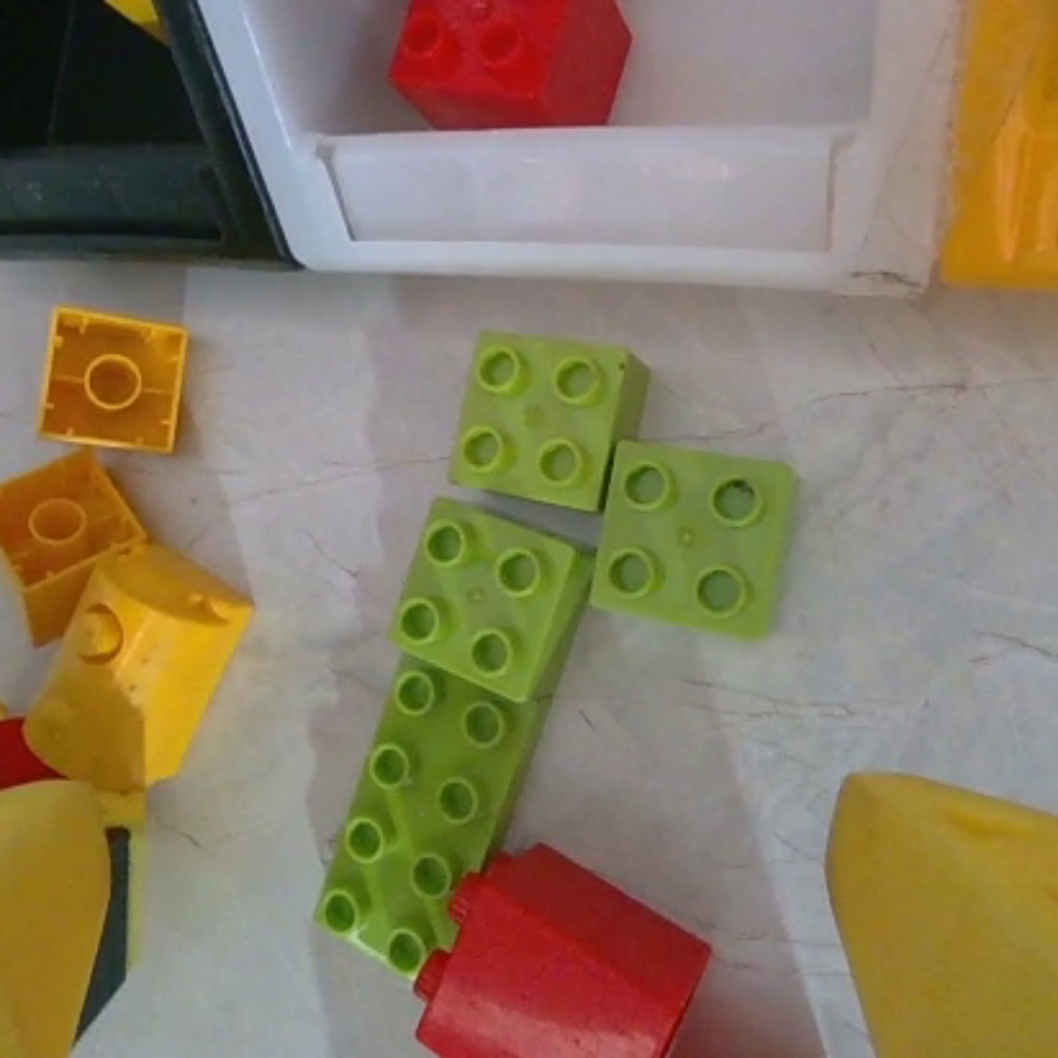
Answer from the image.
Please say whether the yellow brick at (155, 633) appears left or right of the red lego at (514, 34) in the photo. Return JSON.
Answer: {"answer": "left"}
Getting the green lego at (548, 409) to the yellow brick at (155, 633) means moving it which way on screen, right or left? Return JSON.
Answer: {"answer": "left"}
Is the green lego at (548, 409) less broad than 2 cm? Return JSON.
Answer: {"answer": false}
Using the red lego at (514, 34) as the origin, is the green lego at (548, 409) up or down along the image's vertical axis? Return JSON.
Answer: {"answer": "down"}
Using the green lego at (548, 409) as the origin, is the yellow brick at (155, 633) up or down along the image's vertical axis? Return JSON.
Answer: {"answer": "down"}
